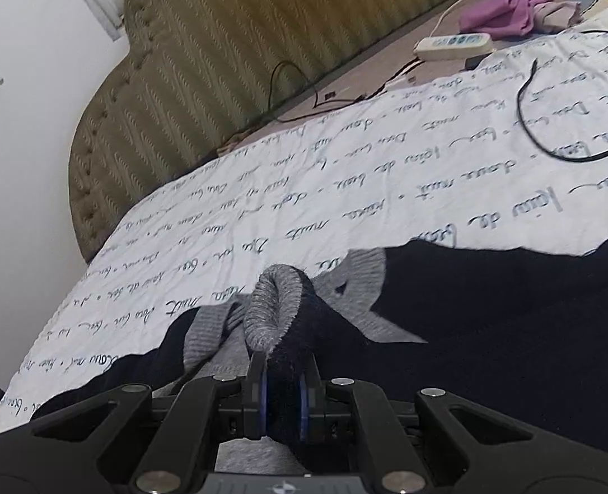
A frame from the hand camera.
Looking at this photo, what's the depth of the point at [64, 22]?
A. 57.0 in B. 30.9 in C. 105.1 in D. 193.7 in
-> B
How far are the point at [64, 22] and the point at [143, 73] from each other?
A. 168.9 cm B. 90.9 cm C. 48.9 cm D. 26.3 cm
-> D
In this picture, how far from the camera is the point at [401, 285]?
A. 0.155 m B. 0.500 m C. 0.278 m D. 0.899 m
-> C
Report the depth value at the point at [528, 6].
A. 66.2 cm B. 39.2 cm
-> A
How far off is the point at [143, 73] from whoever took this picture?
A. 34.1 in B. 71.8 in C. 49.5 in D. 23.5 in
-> A
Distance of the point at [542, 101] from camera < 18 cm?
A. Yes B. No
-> B
